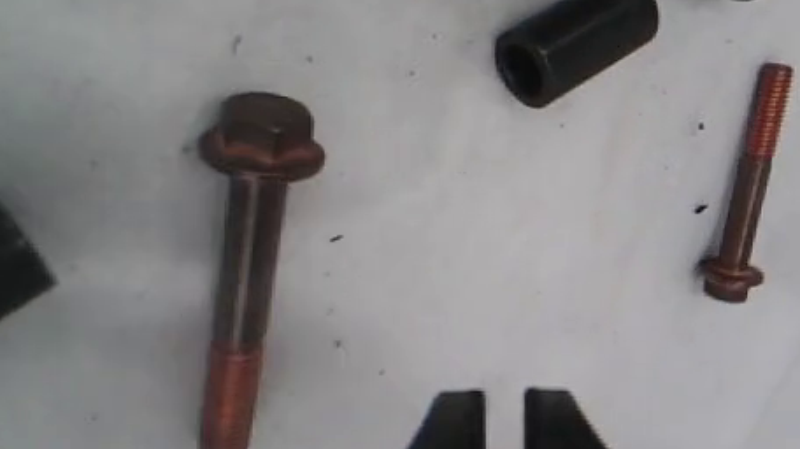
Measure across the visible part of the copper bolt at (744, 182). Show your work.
Actual span ≈ 7.2 cm
Edge pixels: (728, 300), (761, 67)
Span in pixels = √((761 − 728)² + (300 − 67)²) = 235 px
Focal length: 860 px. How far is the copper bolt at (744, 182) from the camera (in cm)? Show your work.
Depth = focal length × actual span ÷ span in pixels = 860 × 7.2 ÷ 235 = 26.3 cm
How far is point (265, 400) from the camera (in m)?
0.180
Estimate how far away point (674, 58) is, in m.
0.228
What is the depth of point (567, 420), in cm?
10.4
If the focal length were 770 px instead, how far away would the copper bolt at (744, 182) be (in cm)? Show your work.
Depth = focal length × actual span ÷ span in pixels = 770 × 7.2 ÷ 235 = 23.6 cm
